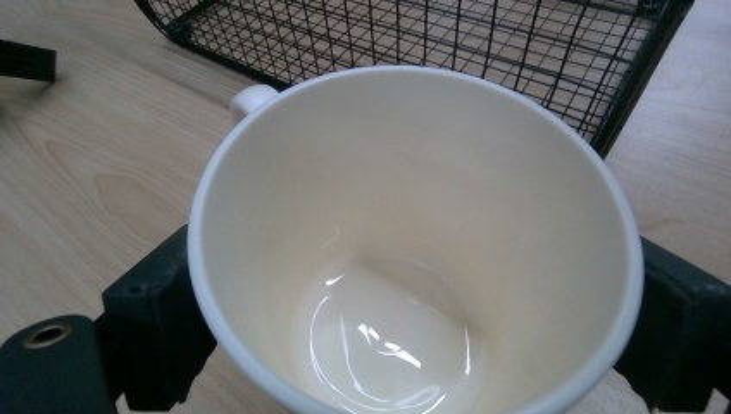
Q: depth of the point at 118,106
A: 264mm.
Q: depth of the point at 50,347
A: 55mm.
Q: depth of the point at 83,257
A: 195mm.
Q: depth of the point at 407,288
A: 129mm.
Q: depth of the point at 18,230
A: 211mm.
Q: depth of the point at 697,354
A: 61mm.
